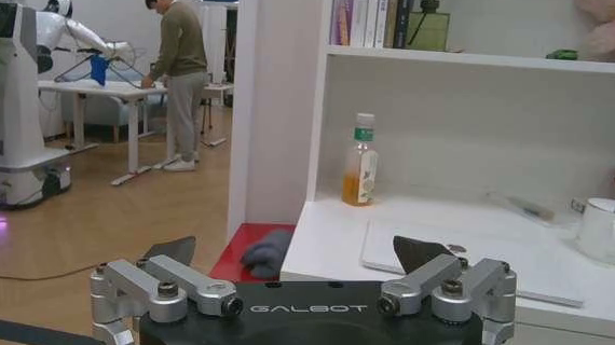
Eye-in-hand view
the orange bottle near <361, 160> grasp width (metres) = 0.065
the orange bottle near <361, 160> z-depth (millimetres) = 912
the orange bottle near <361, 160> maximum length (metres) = 0.203
